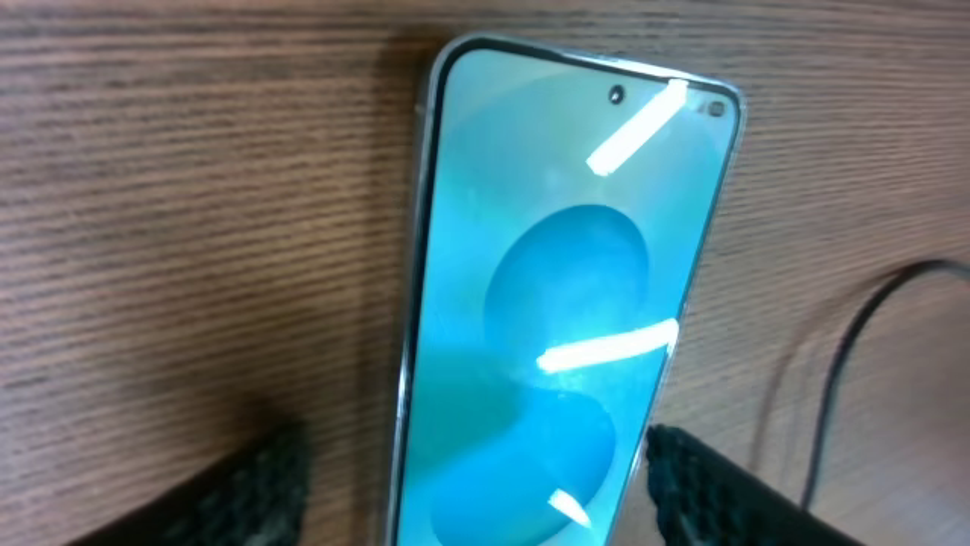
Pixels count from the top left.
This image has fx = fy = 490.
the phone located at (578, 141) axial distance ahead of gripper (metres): 0.02
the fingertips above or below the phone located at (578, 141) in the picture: below
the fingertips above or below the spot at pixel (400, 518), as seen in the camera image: above
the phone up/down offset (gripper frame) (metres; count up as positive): +0.05
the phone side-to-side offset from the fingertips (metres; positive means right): +0.02
